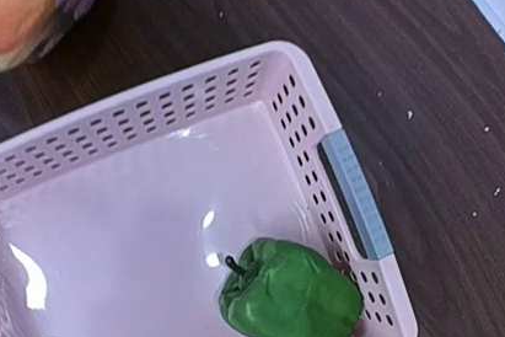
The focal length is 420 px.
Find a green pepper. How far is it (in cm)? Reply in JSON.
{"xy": [284, 298], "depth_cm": 23.3}
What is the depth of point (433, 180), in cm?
32.8
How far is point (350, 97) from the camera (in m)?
0.332
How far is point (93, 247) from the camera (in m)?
0.294
